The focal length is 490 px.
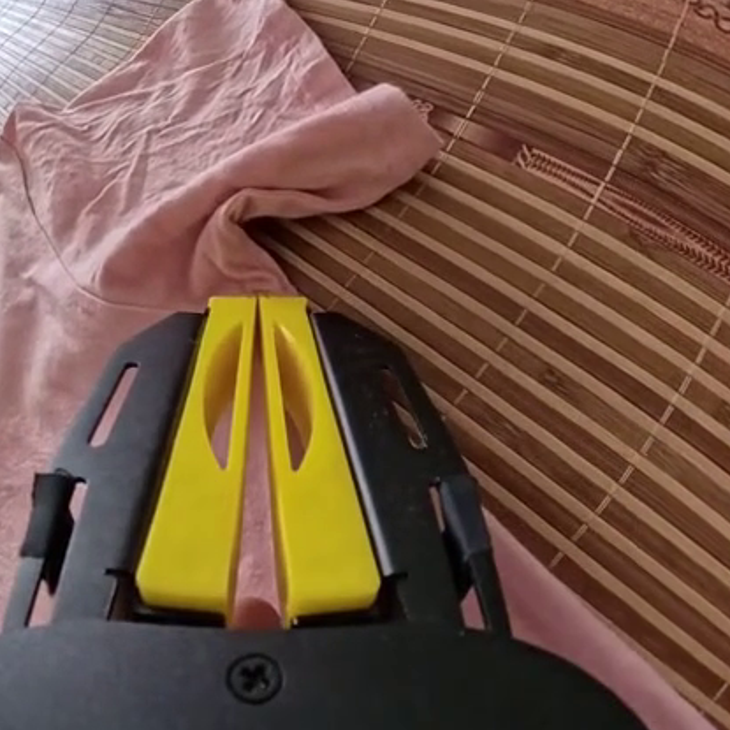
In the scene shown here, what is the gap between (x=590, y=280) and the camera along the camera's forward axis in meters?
0.198

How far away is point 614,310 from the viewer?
0.635 ft

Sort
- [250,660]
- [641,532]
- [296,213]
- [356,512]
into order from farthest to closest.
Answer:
[296,213]
[641,532]
[356,512]
[250,660]

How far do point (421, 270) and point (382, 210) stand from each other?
1.42 inches

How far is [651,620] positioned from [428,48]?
0.915ft

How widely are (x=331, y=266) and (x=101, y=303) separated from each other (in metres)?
0.128

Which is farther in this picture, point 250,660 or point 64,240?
point 64,240

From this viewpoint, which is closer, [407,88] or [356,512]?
[356,512]

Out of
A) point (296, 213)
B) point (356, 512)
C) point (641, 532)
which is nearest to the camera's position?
point (356, 512)

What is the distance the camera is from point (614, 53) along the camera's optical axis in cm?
19.6

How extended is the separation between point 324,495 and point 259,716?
38mm

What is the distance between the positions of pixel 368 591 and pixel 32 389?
0.253 metres

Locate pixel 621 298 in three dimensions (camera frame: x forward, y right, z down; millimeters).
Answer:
(194, 107, -24)

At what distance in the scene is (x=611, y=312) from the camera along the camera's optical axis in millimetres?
194

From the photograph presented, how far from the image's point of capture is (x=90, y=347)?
0.240m

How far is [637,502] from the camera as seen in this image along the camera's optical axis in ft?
0.584

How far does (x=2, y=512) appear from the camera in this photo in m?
0.224

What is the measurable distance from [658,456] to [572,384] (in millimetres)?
45

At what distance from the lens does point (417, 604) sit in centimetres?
6.9

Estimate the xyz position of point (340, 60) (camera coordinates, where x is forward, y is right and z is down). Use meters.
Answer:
(0.248, -0.008, -0.169)

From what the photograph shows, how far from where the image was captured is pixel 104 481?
0.073 m

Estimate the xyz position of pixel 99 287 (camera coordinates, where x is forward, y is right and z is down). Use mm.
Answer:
(238, -141, -40)

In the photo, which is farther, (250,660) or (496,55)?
(496,55)
